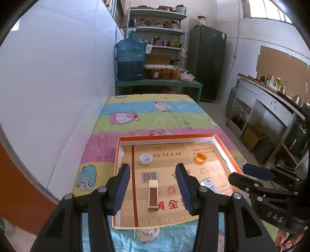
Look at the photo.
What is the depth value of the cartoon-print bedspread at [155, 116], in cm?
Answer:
47.8 cm, roughly.
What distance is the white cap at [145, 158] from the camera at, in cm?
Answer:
It's 28.6 cm away.
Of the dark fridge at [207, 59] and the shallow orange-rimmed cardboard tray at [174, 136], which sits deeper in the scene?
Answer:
I think the dark fridge.
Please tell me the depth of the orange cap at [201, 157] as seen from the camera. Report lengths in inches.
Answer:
The depth is 11.8 in.
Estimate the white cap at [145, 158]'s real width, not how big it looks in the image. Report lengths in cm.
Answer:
Probably around 3.1 cm.
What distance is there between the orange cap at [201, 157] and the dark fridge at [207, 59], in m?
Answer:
Just about 2.050 m.
